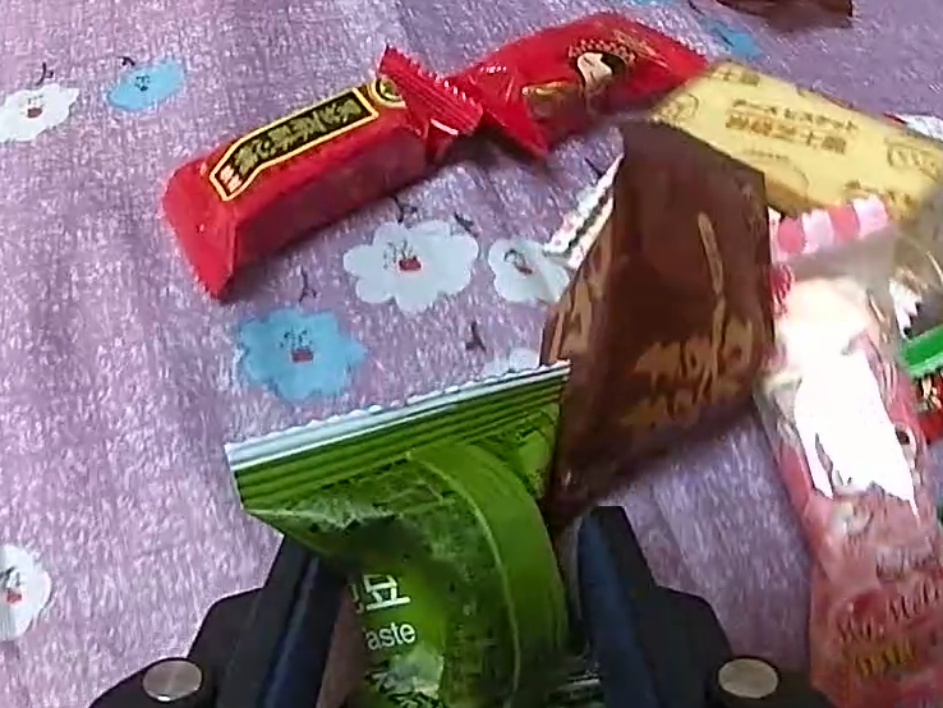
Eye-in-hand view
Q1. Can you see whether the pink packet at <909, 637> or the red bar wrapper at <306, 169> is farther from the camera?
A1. The red bar wrapper

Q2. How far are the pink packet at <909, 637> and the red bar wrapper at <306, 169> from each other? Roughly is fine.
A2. 14 centimetres

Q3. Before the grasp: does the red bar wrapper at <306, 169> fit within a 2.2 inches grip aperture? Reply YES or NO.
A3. YES

